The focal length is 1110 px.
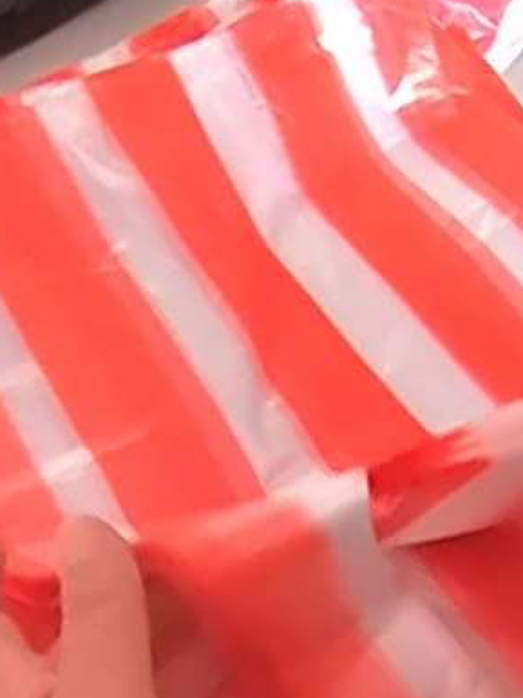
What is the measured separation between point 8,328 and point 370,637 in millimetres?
190

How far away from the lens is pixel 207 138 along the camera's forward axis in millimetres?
516

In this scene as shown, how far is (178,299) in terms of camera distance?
46.6 centimetres

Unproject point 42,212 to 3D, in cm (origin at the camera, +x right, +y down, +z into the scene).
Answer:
(-9.1, -5.6, 46.3)

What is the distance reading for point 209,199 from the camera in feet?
1.634

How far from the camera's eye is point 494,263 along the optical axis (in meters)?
0.507

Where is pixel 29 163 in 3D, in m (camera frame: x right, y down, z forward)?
(-0.099, -0.079, 0.475)

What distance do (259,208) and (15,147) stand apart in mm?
111

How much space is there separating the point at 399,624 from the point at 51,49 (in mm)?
469

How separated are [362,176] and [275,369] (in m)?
0.117

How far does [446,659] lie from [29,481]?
164mm

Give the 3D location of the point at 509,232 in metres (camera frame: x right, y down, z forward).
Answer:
(0.112, -0.053, 0.514)

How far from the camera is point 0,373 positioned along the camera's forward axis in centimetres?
43.4

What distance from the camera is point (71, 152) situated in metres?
0.487

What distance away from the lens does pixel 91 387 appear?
0.433 metres

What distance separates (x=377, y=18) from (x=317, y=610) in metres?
0.328

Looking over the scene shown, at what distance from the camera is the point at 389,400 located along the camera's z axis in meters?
0.471

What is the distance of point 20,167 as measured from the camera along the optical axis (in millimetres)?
473
